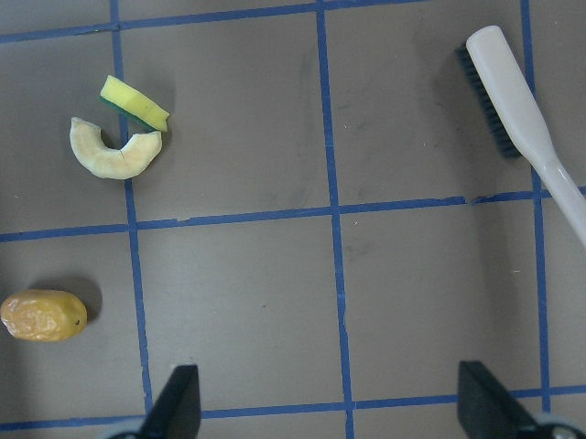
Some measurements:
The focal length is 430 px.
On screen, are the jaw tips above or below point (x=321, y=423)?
above

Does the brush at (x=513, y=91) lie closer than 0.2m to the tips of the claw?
no

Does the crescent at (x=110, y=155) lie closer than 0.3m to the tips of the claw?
no

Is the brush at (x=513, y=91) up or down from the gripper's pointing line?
up

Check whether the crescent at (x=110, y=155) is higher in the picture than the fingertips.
yes

